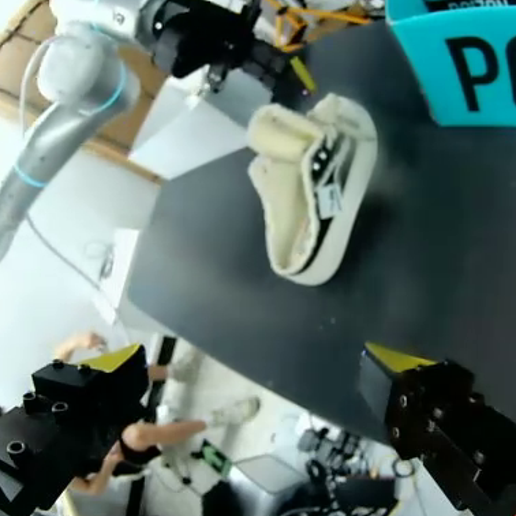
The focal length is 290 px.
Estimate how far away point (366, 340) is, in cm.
27.4
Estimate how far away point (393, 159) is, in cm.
31.5
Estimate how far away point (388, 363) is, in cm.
8.1
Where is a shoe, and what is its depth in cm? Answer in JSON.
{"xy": [310, 174], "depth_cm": 28.2}
